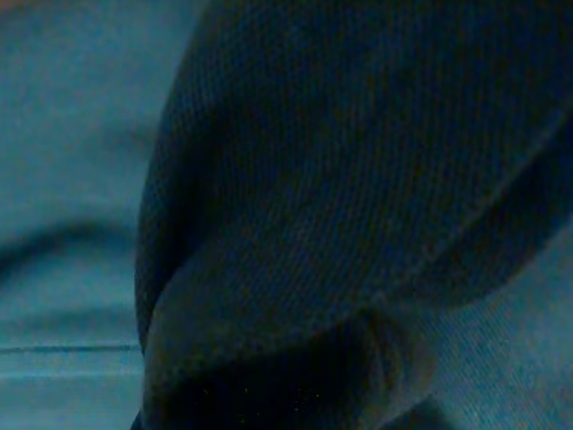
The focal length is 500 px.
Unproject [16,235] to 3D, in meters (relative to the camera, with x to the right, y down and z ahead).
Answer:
(-0.089, 0.007, 0.151)

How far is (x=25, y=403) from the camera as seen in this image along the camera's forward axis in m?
0.19

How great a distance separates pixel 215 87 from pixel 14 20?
0.218ft

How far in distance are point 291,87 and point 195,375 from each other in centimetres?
6.1

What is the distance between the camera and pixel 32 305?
0.507 ft

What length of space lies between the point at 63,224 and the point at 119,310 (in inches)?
1.32

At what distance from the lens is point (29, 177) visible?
14.2cm

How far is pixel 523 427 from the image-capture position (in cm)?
16.0

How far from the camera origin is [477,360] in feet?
0.48

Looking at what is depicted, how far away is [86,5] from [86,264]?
7.8 cm

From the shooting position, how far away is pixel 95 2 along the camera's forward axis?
0.12 m

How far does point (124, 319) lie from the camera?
0.16 m

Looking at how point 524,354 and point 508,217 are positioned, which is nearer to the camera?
point 508,217

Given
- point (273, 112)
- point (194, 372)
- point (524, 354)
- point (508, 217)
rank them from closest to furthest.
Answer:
point (194, 372) < point (273, 112) < point (508, 217) < point (524, 354)

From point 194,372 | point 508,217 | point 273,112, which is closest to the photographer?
point 194,372

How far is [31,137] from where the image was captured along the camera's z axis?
136mm

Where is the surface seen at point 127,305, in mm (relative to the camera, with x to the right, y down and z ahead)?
(-52, 30, 156)

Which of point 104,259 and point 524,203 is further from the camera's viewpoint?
point 104,259

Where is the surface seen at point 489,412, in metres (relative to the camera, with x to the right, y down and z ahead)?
(0.059, 0.058, 0.154)

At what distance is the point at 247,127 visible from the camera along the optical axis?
0.345 ft

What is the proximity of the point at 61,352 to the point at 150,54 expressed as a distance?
0.10 metres

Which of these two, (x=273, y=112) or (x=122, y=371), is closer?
(x=273, y=112)

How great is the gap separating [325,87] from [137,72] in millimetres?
54
